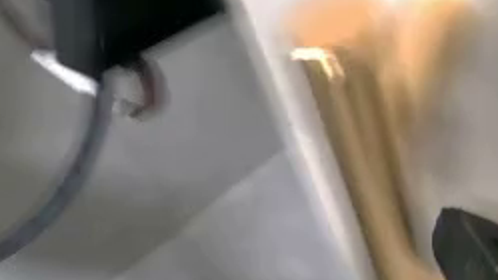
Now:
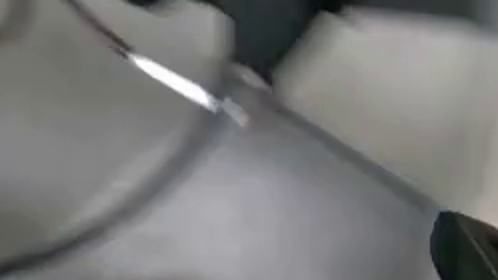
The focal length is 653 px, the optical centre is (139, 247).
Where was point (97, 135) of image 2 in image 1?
[234, 121]
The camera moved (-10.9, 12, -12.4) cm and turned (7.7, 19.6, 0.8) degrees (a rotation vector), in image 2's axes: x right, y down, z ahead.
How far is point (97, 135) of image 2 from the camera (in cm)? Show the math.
Match in image 1: (234, 121)
Lens distortion: small
Corrected for the turn = (234, 121) rotated by (-7.7, -19.6, -0.8) degrees = (7, 211)
Parallax in x = 7 - 97 = -90 px
Pixels from centre = 7 - 139 = -132 px
Depth = (focal length * move right - pixels from centre * move ahead) / parallax = (653 * (-10.9) - (-132) * (-12.4)) / (-90) = (-7117.7 - 1636.8) / (-90) = -8754.5 / (-90) = 97.3 cm
